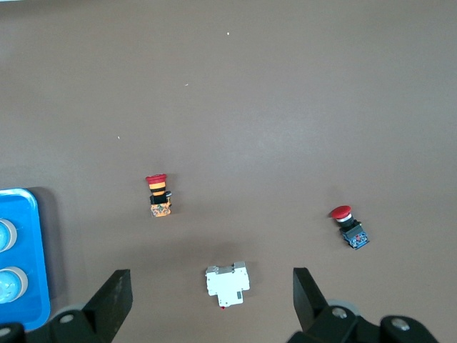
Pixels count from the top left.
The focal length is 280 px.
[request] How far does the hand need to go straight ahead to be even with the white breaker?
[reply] 0.324 metres
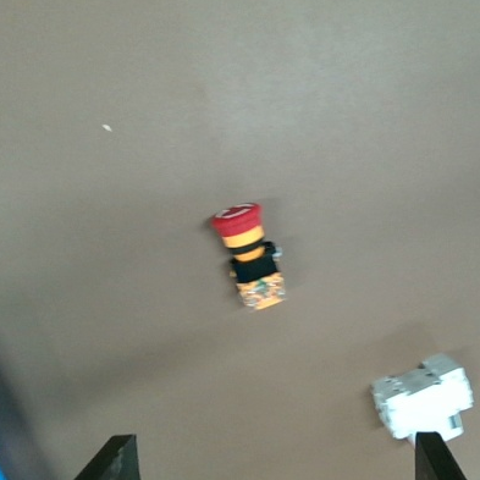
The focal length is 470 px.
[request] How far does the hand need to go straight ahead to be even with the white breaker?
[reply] 0.239 metres
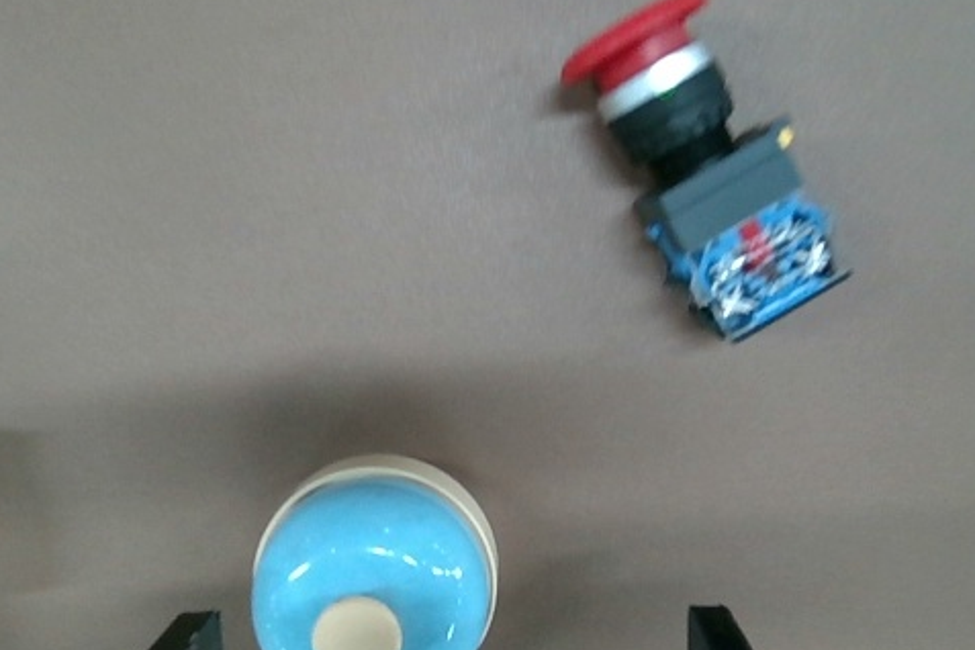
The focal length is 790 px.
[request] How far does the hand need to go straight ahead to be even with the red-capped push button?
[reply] 0.022 metres
